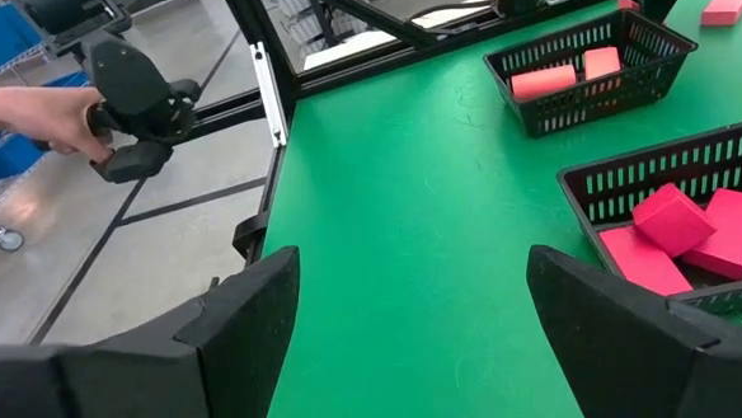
1. What's the approach-axis offset to the pink-red cubes from the fingertips (meters)?
0.126 m
2. State the lateral offset of the pink-red cubes with respect to the gripper tips. [meters]
Right: 0.167 m
